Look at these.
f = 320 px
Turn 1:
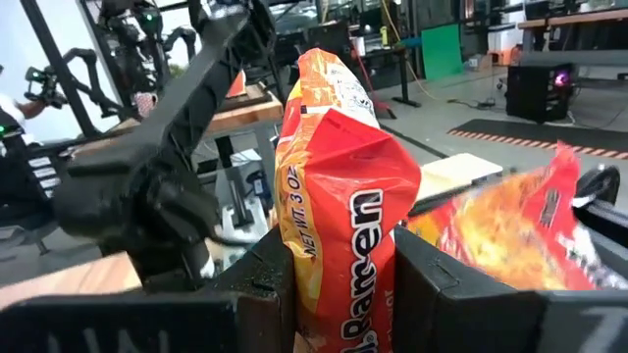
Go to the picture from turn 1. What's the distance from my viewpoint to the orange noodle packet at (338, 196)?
roughly 0.07 metres
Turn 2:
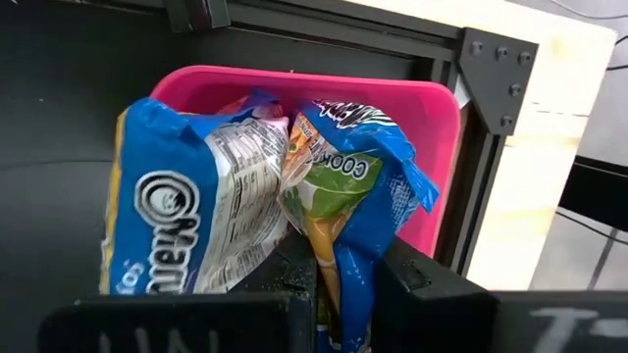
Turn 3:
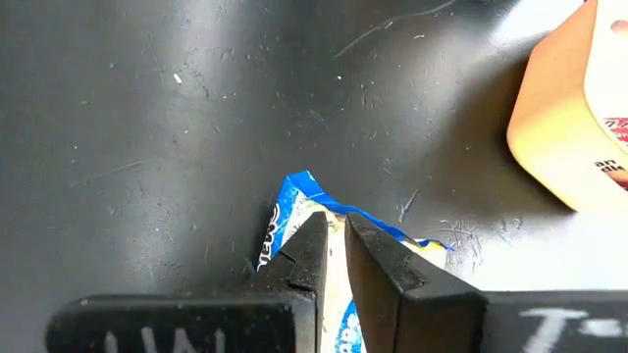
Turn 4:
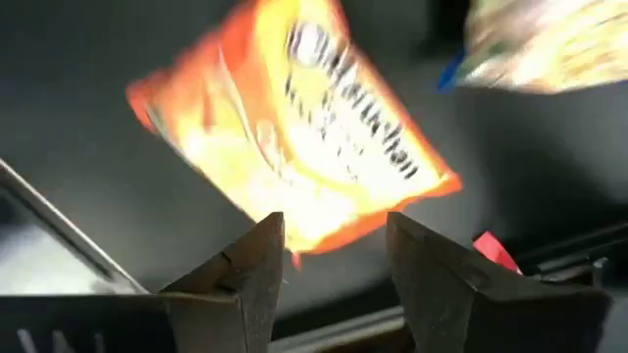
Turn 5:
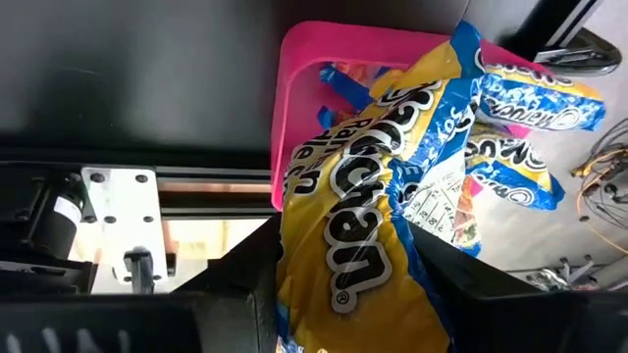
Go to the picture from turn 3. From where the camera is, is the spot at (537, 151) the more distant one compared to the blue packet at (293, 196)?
yep
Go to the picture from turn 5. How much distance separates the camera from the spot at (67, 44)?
roughly 0.19 metres
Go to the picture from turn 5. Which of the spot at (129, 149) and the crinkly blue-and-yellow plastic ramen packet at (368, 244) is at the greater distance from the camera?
the spot at (129, 149)
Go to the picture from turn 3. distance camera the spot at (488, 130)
roughly 0.30 metres
